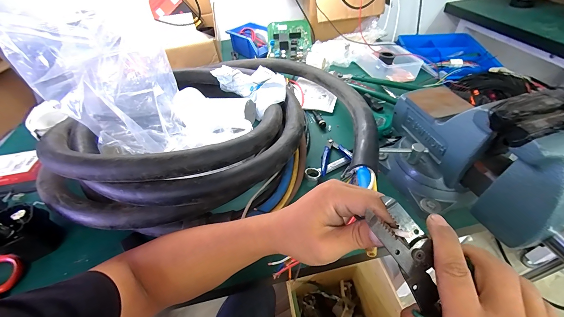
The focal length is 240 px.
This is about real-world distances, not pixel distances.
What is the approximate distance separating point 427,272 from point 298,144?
0.29 meters

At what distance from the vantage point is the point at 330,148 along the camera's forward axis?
0.53 m

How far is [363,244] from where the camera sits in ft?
0.65

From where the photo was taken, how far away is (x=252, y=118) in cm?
59.2

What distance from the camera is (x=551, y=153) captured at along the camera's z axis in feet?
0.77

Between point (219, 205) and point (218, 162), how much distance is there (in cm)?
7.7

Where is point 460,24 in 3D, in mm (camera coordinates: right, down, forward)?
(876, -656, 1184)

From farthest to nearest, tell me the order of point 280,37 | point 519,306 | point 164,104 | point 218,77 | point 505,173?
1. point 280,37
2. point 218,77
3. point 164,104
4. point 505,173
5. point 519,306

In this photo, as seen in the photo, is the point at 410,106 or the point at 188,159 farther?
the point at 410,106

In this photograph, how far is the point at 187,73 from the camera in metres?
0.63

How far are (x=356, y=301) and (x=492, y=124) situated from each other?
0.95 m

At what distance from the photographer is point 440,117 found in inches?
14.75

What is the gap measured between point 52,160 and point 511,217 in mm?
631

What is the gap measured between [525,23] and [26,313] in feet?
5.09

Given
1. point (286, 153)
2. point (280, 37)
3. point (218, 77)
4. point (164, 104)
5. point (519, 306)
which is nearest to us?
point (519, 306)

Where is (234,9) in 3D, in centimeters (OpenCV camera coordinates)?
(-21.7, -68.4, 110.5)

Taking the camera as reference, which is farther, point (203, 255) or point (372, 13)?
point (372, 13)

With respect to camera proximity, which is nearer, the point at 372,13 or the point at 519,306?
the point at 519,306

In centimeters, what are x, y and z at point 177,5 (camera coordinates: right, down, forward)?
(-39.6, -57.9, 91.4)

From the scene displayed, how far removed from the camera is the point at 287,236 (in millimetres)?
223

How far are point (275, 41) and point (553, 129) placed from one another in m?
0.77

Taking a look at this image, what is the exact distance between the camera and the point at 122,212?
0.37 m

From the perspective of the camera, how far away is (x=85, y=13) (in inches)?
37.39
